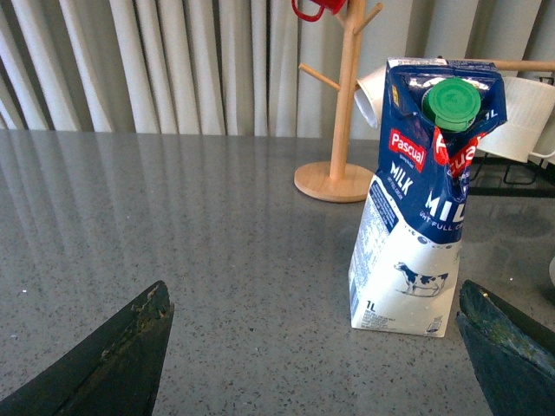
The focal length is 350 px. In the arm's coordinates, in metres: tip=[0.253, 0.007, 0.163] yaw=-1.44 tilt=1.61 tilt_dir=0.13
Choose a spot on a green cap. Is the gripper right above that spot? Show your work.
Green cap: at (452, 101)
Spot straight below the gripper: below the image
Gap right in the image ≈ 0.092 m
Gap up in the image ≈ 0.126 m
Image right, in the arm's axes = (cos(yaw), sin(yaw)) = (cos(-1.44), sin(-1.44)) = (0.130, -0.991)
Image up, in the arm's axes = (-sin(yaw), cos(yaw)) = (0.991, 0.130)
Move = gap right × image right + gap up × image up = 0.092 × (0.130, -0.991) + 0.126 × (0.991, 0.130) = (0.137, -0.075) m
New position = tip + move = (0.253, 0.007) + (0.137, -0.075) = (0.390, -0.068) m
Distance to move = √(0.137² + (-0.075)²) = 0.156 m
Lined up (within 0.02 m)? 0.156 ≥ 0.02, so no
